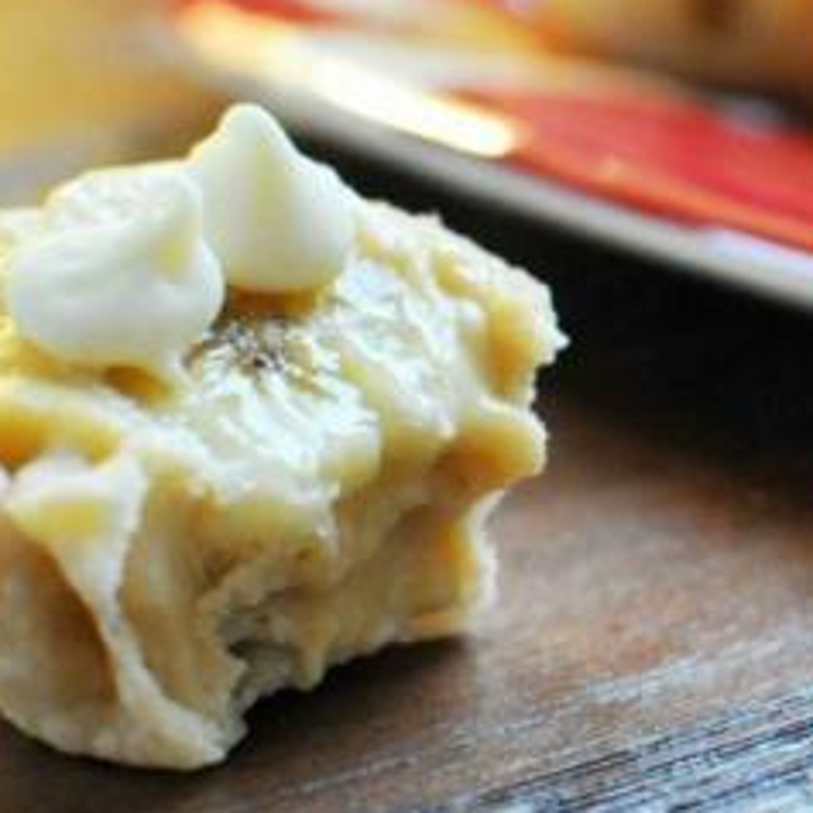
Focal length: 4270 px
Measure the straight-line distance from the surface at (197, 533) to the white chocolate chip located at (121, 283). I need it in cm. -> around 1.6 cm
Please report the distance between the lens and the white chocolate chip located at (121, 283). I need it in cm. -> around 25.8 cm
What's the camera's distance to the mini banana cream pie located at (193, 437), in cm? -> around 25.9 cm
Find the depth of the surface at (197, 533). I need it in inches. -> around 10.2 in
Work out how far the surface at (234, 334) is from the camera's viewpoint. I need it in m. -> around 0.267 m
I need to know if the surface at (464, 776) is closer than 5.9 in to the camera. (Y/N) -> N
